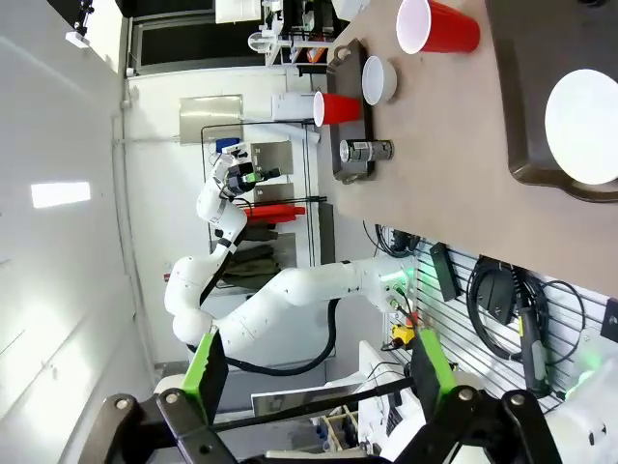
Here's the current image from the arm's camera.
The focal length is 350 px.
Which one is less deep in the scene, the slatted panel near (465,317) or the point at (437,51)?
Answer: point at (437,51)
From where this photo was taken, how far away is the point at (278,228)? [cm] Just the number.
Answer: 445.2
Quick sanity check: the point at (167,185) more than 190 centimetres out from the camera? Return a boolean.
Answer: true
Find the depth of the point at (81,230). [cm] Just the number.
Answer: 259.7
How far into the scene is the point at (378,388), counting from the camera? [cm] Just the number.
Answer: 67.3
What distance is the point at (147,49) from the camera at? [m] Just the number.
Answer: 4.147
